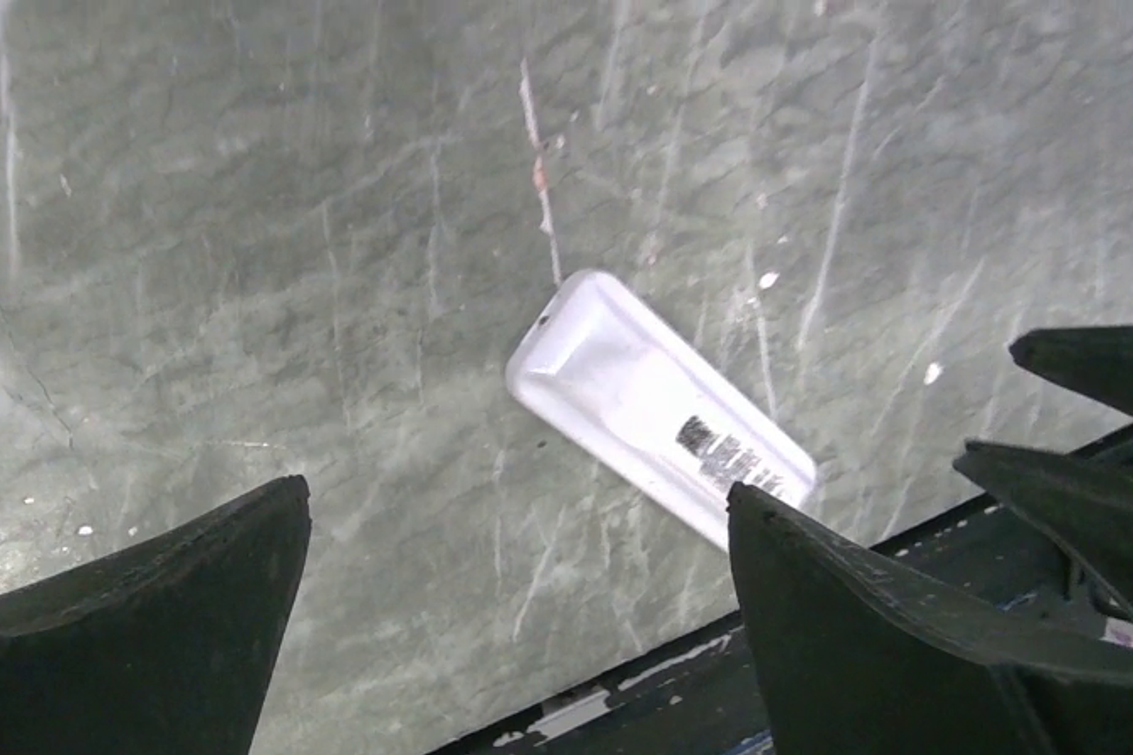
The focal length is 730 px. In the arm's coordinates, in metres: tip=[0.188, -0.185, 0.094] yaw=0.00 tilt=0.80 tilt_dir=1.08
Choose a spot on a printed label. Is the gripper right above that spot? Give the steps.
Printed label: pixel (733, 463)
Going straight down, the gripper lands at: (405, 414)
Offset right in the image ~ 0.109 m
Offset up in the image ~ -0.022 m
Image right, in the arm's axes = (cos(yaw), sin(yaw)) = (cos(0.00), sin(0.00)) = (1.000, 0.000)
Image up, in the arm's axes = (-sin(yaw), cos(yaw)) = (0.000, 1.000)
Move = offset right * image right + offset up * image up = 0.109 * (1.000, 0.000) + (-0.022) * (0.000, 1.000) = (0.109, -0.022) m
Target = tip + move = (0.188, -0.185) + (0.109, -0.022) = (0.297, -0.207) m
Length of the move = sqrt(0.109**2 + (-0.022)**2) = 0.111 m
Lined up (within 0.02 m)? 0.111 >= 0.02, so no
